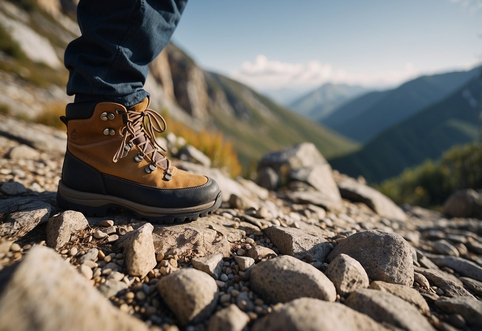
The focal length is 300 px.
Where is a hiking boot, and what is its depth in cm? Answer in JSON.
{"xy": [128, 166], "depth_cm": 55.3}
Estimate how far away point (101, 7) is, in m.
0.498
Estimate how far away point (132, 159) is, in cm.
55.5
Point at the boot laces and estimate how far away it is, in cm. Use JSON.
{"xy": [148, 133], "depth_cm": 59.9}
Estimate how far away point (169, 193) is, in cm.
55.4
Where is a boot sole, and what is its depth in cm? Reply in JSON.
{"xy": [140, 210], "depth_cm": 55.3}
